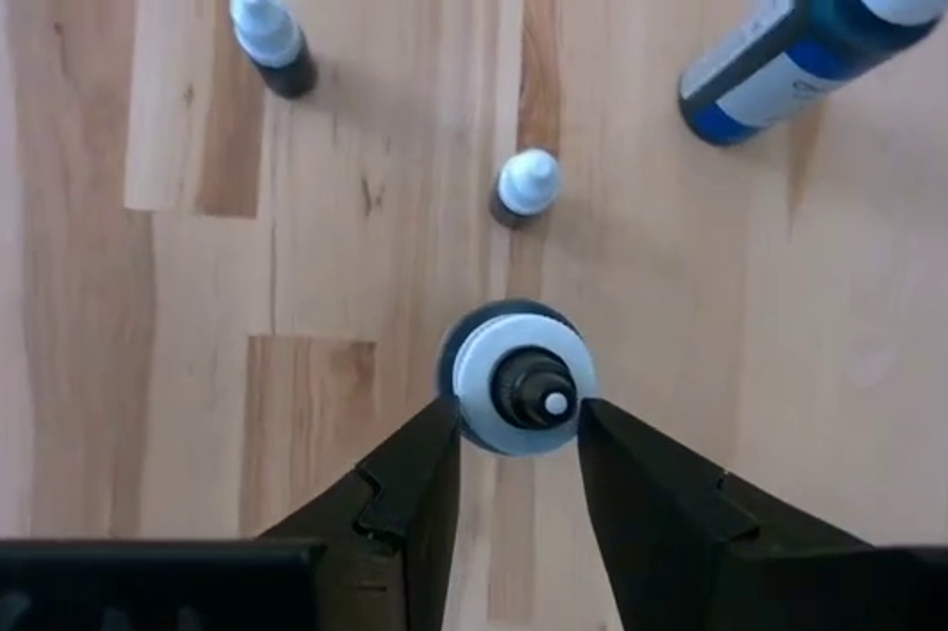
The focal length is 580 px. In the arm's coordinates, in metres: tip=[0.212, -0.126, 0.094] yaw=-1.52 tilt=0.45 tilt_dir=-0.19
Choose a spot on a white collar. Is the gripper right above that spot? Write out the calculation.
White collar: at (474, 379)
Where the gripper would land: (529, 428)
Gap right in the picture ≈ -0.011 m
Gap up in the picture ≈ 0.010 m
Picture right, in the arm's axes = (cos(yaw), sin(yaw)) = (cos(-1.52), sin(-1.52)) = (0.051, -0.999)
Picture up, in the arm's axes = (-sin(yaw), cos(yaw)) = (0.999, 0.051)
Move = gap right * picture right + gap up * picture up = -0.011 * (0.051, -0.999) + 0.010 * (0.999, 0.051) = (0.009, 0.011) m
Goal = tip + move = (0.212, -0.126) + (0.009, 0.011) = (0.221, -0.115) m
Distance to move = sqrt(0.009^2 + 0.011^2) = 0.014 m
Lined up (within 0.02 m)? 0.014 < 0.02, so yes
